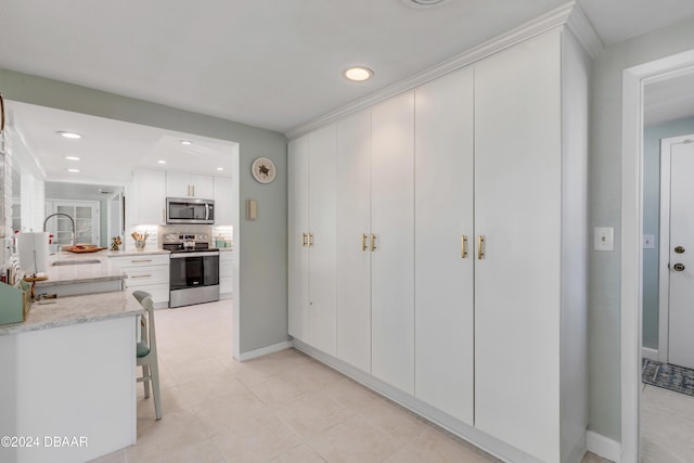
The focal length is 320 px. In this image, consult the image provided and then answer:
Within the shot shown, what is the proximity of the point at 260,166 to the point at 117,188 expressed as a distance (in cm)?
567

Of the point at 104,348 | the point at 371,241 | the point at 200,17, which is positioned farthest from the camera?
the point at 371,241

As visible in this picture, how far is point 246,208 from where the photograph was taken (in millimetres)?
3203

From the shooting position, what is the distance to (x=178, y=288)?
17.3ft

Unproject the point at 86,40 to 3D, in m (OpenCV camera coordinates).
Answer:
(-1.40, -1.03, 1.75)

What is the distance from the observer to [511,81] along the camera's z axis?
1.70 metres

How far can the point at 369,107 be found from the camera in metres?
2.54

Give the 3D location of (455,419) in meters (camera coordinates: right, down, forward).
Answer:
(0.67, 1.16, 2.01)

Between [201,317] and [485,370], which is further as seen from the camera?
[201,317]

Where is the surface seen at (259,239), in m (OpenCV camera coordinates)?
(-0.89, 0.08, 3.30)

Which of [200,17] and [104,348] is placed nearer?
[200,17]

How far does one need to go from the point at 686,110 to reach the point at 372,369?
3362 millimetres

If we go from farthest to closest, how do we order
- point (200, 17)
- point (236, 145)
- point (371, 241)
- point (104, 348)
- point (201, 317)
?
point (201, 317) > point (236, 145) > point (371, 241) > point (104, 348) > point (200, 17)

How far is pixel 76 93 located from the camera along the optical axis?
90.2 inches

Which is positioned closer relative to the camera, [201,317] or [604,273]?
[604,273]

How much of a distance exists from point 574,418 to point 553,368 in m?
0.39

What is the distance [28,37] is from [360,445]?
115 inches

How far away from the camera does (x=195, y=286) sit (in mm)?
5453

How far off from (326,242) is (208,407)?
61.5 inches

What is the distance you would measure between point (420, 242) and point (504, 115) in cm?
89

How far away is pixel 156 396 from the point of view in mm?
2197

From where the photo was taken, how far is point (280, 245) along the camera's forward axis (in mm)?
3463

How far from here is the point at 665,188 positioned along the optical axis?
3.04 meters
